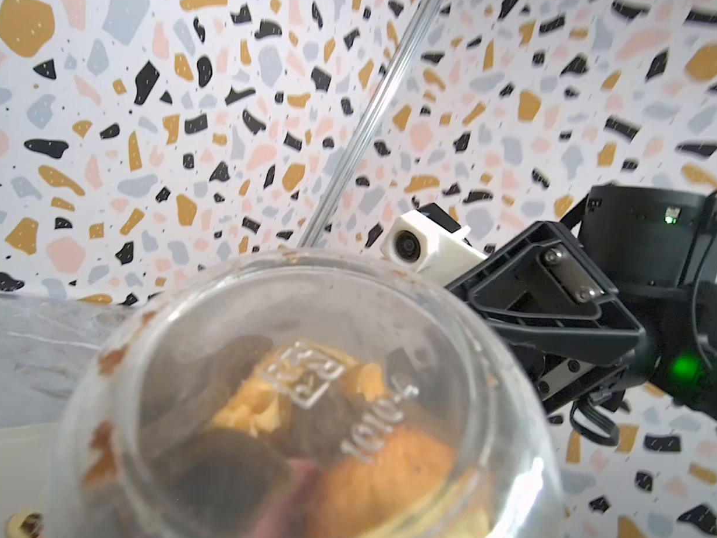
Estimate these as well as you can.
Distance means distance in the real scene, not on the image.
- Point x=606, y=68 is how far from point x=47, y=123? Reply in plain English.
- Around 88.2 centimetres, point to point.
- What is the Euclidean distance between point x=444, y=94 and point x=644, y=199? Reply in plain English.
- About 69.8 centimetres.
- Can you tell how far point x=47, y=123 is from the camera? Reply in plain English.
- Somewhere near 48.9 centimetres.
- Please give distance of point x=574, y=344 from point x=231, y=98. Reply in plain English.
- Around 66.3 centimetres, point to point.
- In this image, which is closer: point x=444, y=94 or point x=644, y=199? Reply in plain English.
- Point x=644, y=199 is the nearer one.
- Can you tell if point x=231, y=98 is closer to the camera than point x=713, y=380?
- no
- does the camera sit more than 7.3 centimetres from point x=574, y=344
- yes
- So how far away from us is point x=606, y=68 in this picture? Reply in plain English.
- Looks like 74.0 centimetres.
